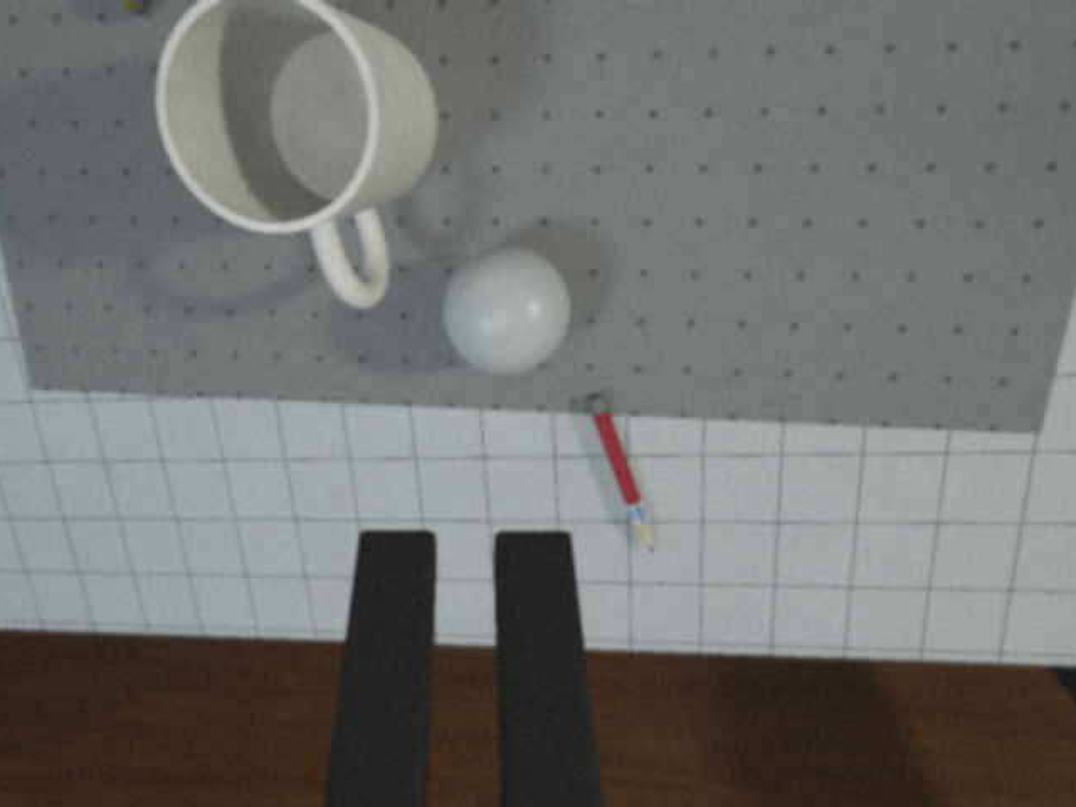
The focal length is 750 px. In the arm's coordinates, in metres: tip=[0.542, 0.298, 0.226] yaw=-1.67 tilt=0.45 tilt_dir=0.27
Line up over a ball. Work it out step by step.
Ball: at (506, 310)
Going straight down, the gripper lands at: (549, 307)
Offset right in the image ≈ -0.016 m
Offset up in the image ≈ 0.000 m
Image right, in the arm's axes = (cos(yaw), sin(yaw)) = (cos(-1.67), sin(-1.67)) = (-0.099, -0.995)
Image up, in the arm's axes = (-sin(yaw), cos(yaw)) = (0.995, -0.099)
Move = offset right * image right + offset up * image up = -0.016 * (-0.099, -0.995) + 0.000 * (0.995, -0.099) = (0.002, 0.016) m
New position = tip + move = (0.542, 0.298) + (0.002, 0.016) = (0.544, 0.314) m
Distance to move = sqrt(0.002^2 + 0.016^2) = 0.016 m
Lined up before moving (within 0.02 m)? 0.016 < 0.02, so yes
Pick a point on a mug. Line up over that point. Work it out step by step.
Mug: at (296, 123)
Going straight down, the gripper lands at: (549, 307)
Offset right in the image ≈ -0.118 m
Offset up in the image ≈ 0.070 m
Image right, in the arm's axes = (cos(yaw), sin(yaw)) = (cos(-1.67), sin(-1.67)) = (-0.099, -0.995)
Image up, in the arm's axes = (-sin(yaw), cos(yaw)) = (0.995, -0.099)
Move = offset right * image right + offset up * image up = -0.118 * (-0.099, -0.995) + 0.070 * (0.995, -0.099) = (0.081, 0.110) m
New position = tip + move = (0.542, 0.298) + (0.081, 0.110) = (0.623, 0.408) m
Distance to move = sqrt(0.081^2 + 0.110^2) = 0.137 m
Lined up before moving (within 0.02 m)? 0.137 >= 0.02, so no
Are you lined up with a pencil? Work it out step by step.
Pencil: at (619, 466)
Going straight down, the gripper lands at: (549, 307)
Offset right in the image ≈ 0.034 m
Offset up in the image ≈ -0.083 m
Image right, in the arm's axes = (cos(yaw), sin(yaw)) = (cos(-1.67), sin(-1.67)) = (-0.099, -0.995)
Image up, in the arm's axes = (-sin(yaw), cos(yaw)) = (0.995, -0.099)
Move = offset right * image right + offset up * image up = 0.034 * (-0.099, -0.995) + (-0.083) * (0.995, -0.099) = (-0.086, -0.026) m
New position = tip + move = (0.542, 0.298) + (-0.086, -0.026) = (0.456, 0.272) m
Distance to move = sqrt((-0.086)^2 + (-0.026)^2) = 0.090 m
Lined up (within 0.02 m)? 0.090 >= 0.02, so no
